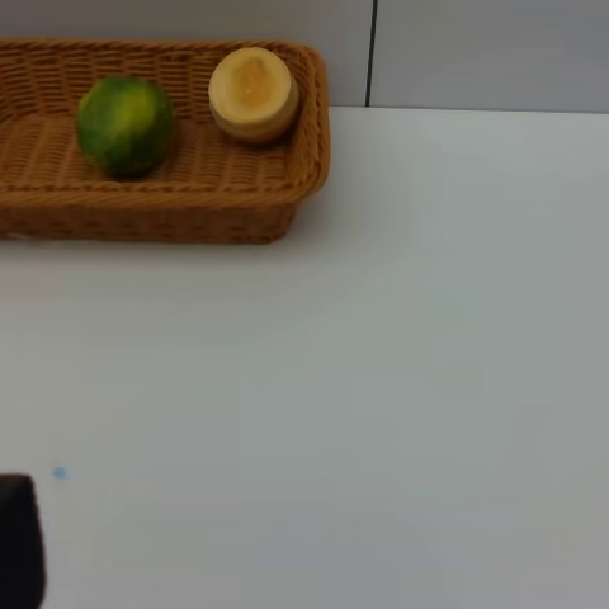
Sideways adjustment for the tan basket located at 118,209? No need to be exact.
left: 5 inches

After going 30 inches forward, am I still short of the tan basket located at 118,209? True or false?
false

